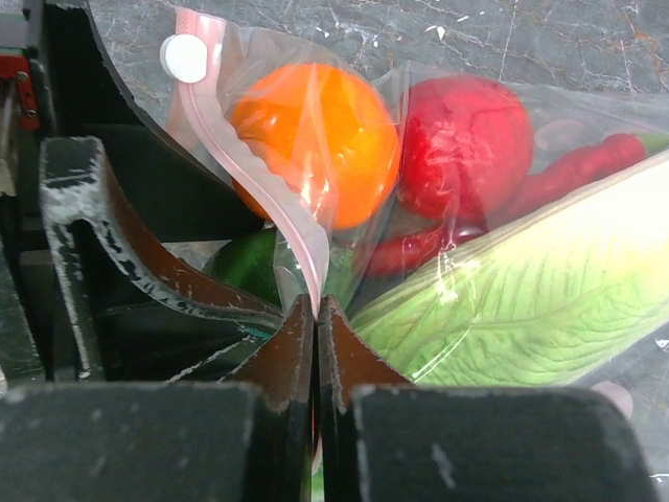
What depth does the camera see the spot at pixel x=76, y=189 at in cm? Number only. 7.8
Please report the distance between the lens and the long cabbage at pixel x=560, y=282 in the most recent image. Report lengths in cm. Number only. 20.1
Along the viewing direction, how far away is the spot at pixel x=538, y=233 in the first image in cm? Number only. 20.5
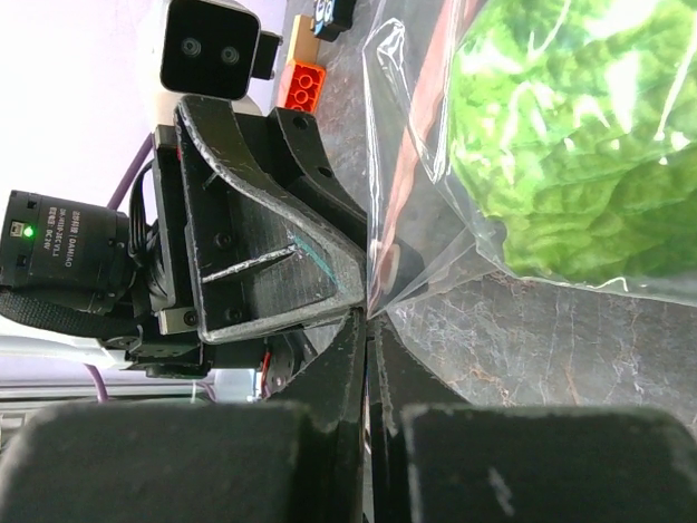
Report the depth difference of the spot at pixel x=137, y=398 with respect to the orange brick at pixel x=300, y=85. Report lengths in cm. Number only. 34.0
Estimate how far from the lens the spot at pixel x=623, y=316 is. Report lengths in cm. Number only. 15.7
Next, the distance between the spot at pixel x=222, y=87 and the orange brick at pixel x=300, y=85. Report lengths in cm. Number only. 25.7
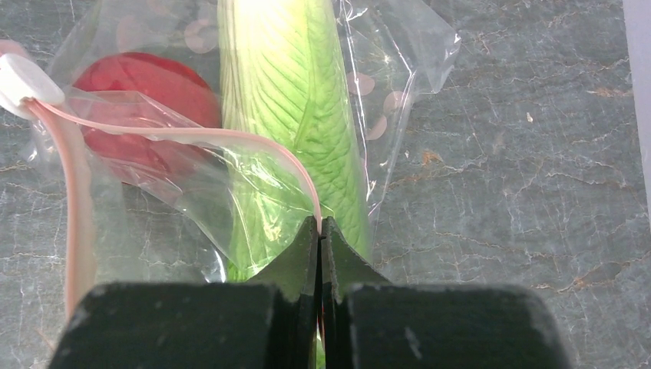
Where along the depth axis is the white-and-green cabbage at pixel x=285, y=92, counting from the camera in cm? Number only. 17.4
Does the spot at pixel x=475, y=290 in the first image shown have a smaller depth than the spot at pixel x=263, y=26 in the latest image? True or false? false
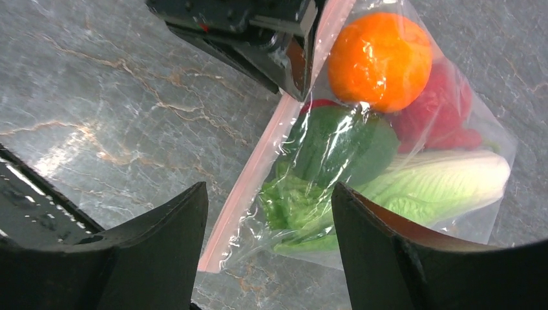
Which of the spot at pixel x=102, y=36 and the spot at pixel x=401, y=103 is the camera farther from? spot at pixel x=102, y=36
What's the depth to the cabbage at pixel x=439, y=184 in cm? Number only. 26.7
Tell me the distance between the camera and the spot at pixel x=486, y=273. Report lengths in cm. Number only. 4.6
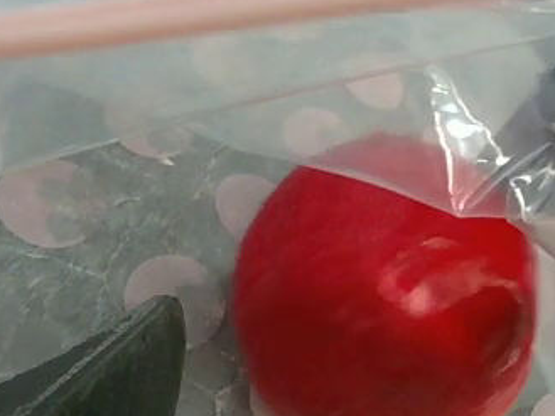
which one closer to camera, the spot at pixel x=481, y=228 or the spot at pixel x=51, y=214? spot at pixel x=481, y=228
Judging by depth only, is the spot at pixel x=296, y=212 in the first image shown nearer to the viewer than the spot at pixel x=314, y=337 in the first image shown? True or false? false
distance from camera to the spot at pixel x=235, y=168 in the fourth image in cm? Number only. 27.5
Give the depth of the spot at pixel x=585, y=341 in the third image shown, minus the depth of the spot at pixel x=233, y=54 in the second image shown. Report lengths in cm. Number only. 5.7
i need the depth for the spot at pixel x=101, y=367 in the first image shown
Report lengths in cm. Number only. 10.6
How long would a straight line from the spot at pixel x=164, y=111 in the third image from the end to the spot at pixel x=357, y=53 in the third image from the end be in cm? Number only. 16.3
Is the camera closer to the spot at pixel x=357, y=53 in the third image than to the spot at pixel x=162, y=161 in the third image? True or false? false
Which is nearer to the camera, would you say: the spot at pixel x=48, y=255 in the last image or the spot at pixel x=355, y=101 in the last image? spot at pixel x=48, y=255 in the last image
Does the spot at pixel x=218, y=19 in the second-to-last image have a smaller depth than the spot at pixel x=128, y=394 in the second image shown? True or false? true
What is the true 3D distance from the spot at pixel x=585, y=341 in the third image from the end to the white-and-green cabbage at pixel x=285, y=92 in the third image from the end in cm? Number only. 32.9
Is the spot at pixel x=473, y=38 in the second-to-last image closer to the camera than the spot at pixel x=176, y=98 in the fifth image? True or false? false
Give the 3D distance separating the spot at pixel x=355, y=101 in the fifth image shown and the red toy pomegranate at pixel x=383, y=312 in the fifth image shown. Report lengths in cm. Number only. 13.7
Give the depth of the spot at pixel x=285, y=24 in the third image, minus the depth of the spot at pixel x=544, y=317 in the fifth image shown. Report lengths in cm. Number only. -6.7
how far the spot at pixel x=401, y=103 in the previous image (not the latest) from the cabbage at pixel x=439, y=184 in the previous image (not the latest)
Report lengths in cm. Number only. 11.3
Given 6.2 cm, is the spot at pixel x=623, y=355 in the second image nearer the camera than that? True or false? false
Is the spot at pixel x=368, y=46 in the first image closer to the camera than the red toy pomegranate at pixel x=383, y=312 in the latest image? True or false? false
